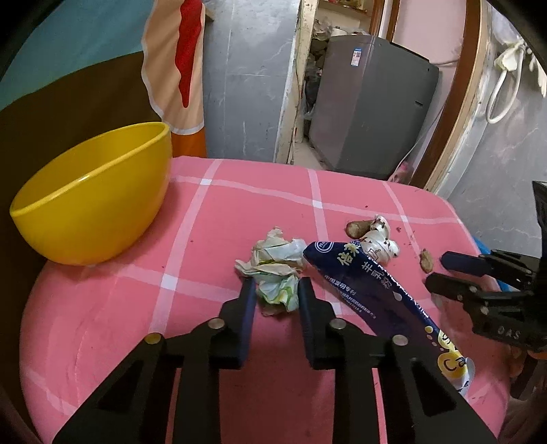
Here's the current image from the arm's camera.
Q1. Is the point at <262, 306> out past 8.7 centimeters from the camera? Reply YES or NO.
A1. YES

